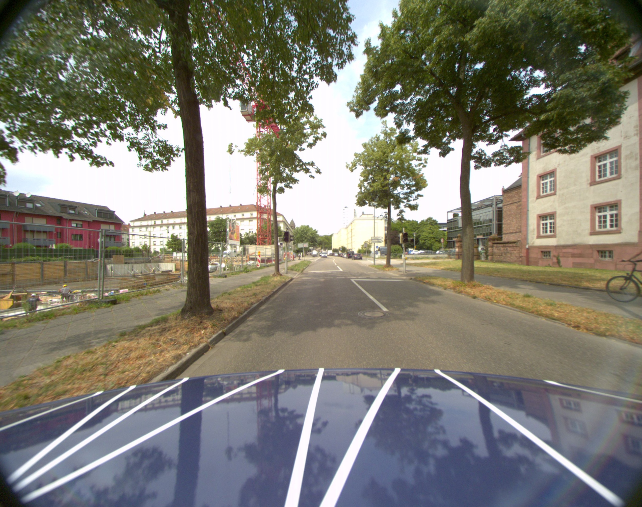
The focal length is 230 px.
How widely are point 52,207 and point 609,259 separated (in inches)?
3164

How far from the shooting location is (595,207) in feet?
49.2

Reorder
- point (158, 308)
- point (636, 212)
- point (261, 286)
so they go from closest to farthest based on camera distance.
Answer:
point (158, 308), point (261, 286), point (636, 212)

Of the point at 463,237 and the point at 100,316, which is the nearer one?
the point at 100,316

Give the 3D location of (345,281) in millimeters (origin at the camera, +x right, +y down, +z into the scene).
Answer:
(1303, 1386, 12525)

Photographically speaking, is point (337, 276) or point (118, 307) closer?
point (118, 307)

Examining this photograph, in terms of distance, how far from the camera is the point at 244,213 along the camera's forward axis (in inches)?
3132

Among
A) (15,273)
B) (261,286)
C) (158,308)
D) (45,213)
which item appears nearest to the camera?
(158,308)

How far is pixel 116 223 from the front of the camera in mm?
55197

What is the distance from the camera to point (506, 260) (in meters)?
22.0

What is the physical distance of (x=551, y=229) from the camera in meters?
19.8

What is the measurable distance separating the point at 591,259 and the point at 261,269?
23974 mm

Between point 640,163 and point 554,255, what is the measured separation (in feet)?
23.1

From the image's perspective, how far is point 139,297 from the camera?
7.46 metres

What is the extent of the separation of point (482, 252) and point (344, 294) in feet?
89.9

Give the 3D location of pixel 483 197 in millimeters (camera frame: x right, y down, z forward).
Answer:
(49956, -17979, 69970)

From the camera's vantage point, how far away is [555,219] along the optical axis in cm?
1754

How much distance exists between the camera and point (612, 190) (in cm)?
1401

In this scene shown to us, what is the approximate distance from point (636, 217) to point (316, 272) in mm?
20000

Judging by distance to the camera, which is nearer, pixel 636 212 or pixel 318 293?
pixel 318 293

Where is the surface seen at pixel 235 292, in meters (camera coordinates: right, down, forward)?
(-3.38, 1.42, 8.74)

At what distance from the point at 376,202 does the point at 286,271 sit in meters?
9.89

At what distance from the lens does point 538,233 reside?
18853 millimetres
